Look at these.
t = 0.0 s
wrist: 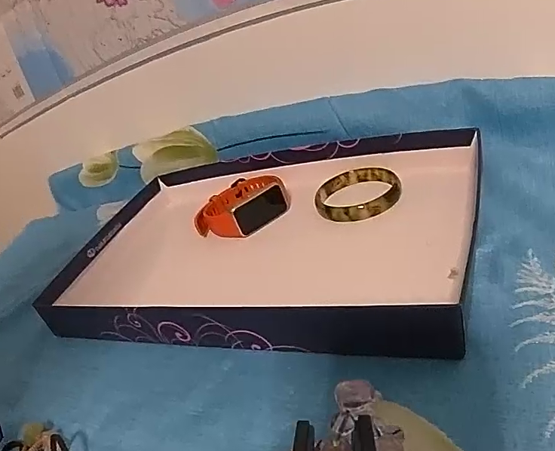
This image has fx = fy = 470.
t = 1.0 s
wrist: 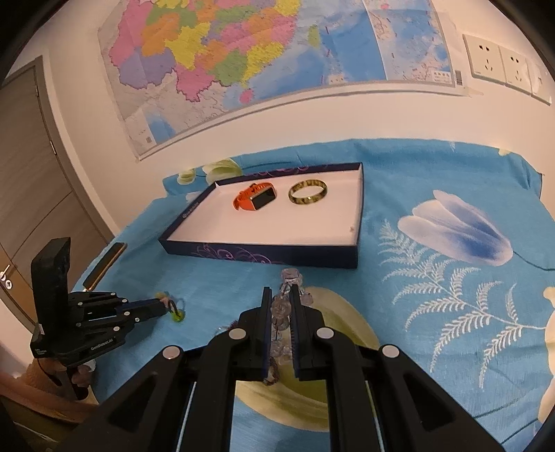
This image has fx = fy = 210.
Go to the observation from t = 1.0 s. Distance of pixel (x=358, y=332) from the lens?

0.149 metres

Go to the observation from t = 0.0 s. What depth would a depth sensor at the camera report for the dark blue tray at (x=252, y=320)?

0.217 metres

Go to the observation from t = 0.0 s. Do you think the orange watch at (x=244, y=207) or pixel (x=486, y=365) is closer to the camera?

pixel (x=486, y=365)

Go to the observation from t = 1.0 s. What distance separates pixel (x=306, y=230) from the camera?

0.262 metres

